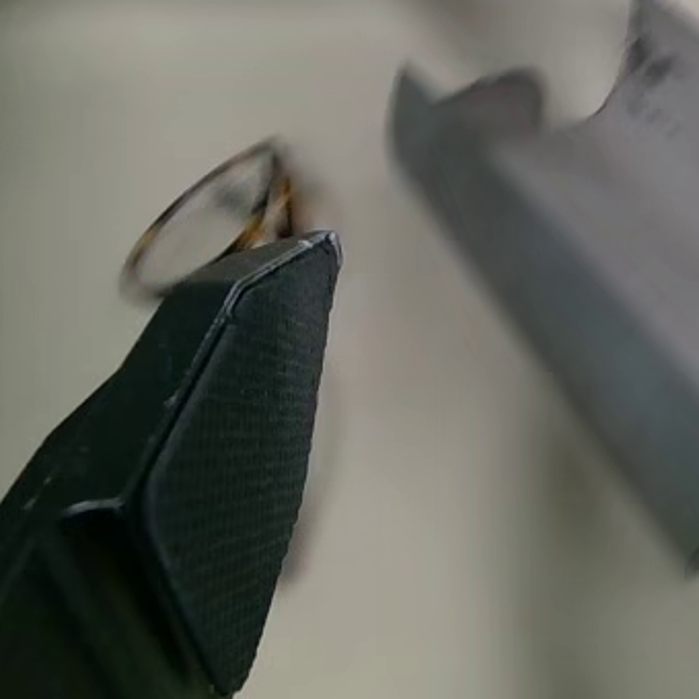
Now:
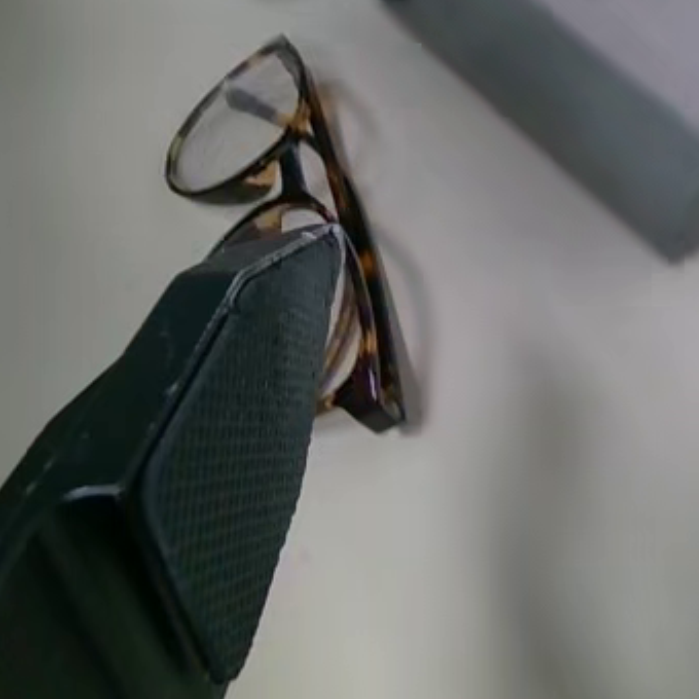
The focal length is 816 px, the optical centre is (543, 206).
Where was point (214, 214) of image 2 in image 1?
hidden
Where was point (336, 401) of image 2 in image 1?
hidden
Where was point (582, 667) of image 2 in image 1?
out of view
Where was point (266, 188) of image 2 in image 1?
hidden
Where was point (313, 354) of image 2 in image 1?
on the gripper
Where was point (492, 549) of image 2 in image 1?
out of view
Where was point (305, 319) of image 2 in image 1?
on the gripper
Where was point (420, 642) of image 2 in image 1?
out of view
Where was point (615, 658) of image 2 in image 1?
out of view
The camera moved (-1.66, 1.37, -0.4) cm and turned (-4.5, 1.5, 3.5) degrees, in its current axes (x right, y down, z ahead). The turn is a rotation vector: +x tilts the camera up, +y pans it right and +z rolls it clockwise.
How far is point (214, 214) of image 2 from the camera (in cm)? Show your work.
Match in image 1: hidden, so can't triangulate
Estimated depth ≈ 20.9 cm
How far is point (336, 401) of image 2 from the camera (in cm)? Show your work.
Match in image 1: hidden, so can't triangulate
Estimated depth ≈ 17.0 cm
